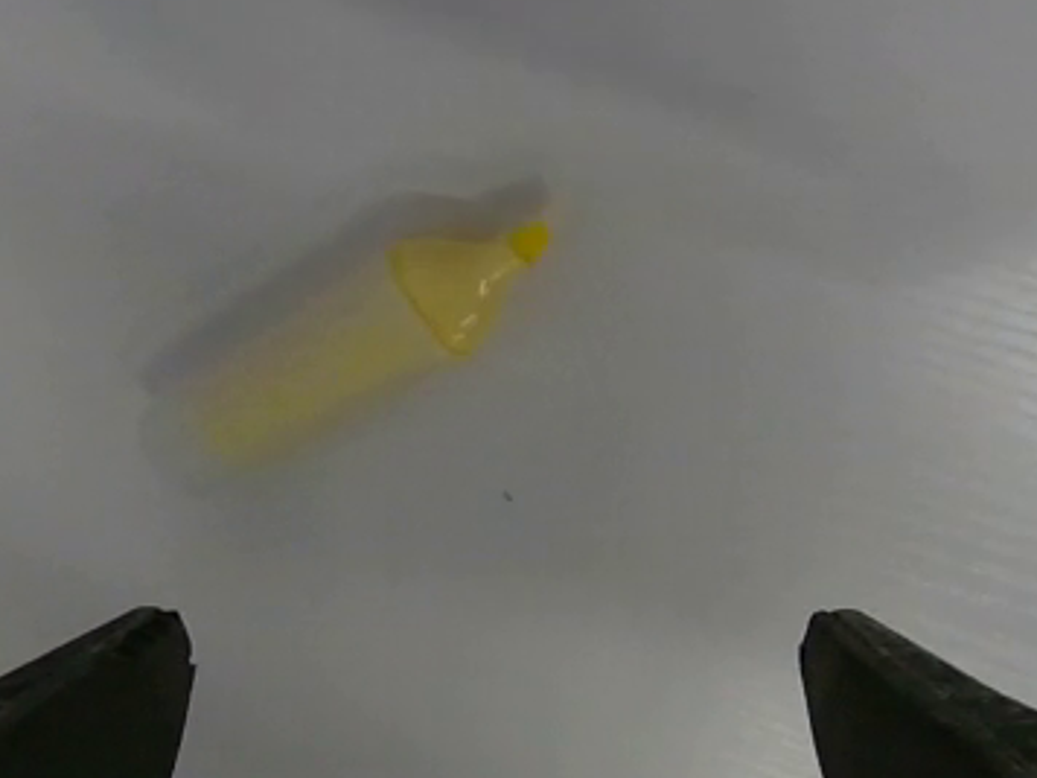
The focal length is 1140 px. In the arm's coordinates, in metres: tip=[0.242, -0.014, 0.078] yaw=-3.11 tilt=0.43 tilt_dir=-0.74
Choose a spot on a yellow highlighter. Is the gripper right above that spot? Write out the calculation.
Yellow highlighter: at (418, 307)
Going straight down, the gripper lands at: (617, 397)
Gap right in the image: about -0.035 m
Gap up in the image: about 0.015 m
Image right, in the arm's axes = (cos(yaw), sin(yaw)) = (cos(-3.11), sin(-3.11)) = (-1.000, -0.032)
Image up, in the arm's axes = (-sin(yaw), cos(yaw)) = (0.032, -1.000)
Move = gap right * image right + gap up * image up = -0.035 * (-1.000, -0.032) + 0.015 * (0.032, -1.000) = (0.035, -0.014) m
New position = tip + move = (0.242, -0.014) + (0.035, -0.014) = (0.277, -0.028) m
Length of the move = sqrt(0.035^2 + (-0.014)^2) = 0.038 m
Lined up (within 0.02 m)? 0.038 >= 0.02, so no
